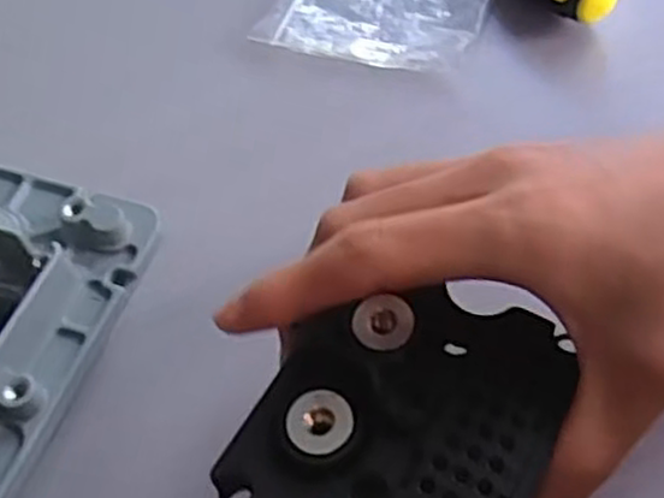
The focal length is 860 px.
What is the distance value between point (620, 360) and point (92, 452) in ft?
0.609

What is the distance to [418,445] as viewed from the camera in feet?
0.761

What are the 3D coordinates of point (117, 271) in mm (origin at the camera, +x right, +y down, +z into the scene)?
(-72, 7, 299)

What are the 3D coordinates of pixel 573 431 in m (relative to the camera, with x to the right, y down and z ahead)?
(0.064, 0.048, 0.226)

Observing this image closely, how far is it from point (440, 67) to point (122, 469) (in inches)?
8.28

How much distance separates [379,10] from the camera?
0.411 meters

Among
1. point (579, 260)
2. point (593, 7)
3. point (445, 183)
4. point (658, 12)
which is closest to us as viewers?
point (579, 260)

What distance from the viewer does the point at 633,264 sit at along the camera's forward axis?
0.214 meters

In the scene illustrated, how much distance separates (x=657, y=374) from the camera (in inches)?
8.62

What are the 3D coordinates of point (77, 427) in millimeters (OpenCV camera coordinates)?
(-88, 62, 315)

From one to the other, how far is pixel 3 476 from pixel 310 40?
0.228m

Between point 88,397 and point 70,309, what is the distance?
4.3 cm

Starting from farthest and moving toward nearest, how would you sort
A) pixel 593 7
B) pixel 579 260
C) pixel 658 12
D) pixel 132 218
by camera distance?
pixel 658 12 → pixel 593 7 → pixel 132 218 → pixel 579 260

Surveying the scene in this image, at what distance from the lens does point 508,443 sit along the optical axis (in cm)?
22.9

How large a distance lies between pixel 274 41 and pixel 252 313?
0.201 metres

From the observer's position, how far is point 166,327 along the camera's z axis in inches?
13.16

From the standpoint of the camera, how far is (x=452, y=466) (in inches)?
8.99

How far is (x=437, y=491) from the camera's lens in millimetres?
225

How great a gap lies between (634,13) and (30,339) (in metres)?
0.856

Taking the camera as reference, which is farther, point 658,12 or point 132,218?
point 658,12

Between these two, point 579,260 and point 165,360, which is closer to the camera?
point 579,260

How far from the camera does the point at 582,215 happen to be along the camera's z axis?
213 mm
